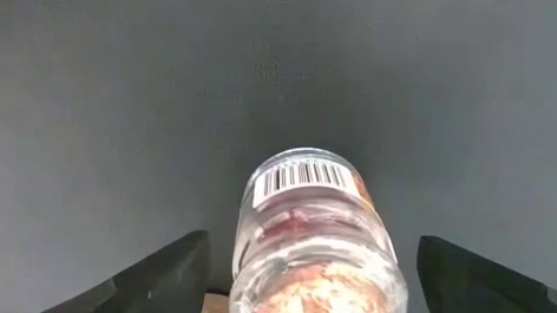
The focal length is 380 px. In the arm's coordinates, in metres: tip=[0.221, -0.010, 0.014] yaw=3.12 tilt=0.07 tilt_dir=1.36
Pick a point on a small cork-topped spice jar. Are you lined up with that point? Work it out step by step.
Small cork-topped spice jar: at (320, 292)
Going straight down, the gripper lands at: (318, 245)
Gap right in the picture ≈ -0.002 m
Gap up in the picture ≈ 0.010 m (measured parallel to the ground, though from here the point appears below the landing spot)
Picture right, in the arm's axes = (cos(yaw), sin(yaw)) = (cos(3.12), sin(3.12)) = (-1.000, 0.022)
Picture up, in the arm's axes = (-sin(yaw), cos(yaw)) = (-0.022, -1.000)
Move = gap right × picture right + gap up × picture up = -0.002 × (-1.000, 0.022) + 0.010 × (-0.022, -1.000) = (0.002, -0.010) m
New position = tip + move = (0.221, -0.010) + (0.002, -0.010) = (0.223, -0.020) m
Distance to move = √(0.002² + (-0.010)²) = 0.010 m
Lined up (within 0.02 m)? 0.010 < 0.02, so yes
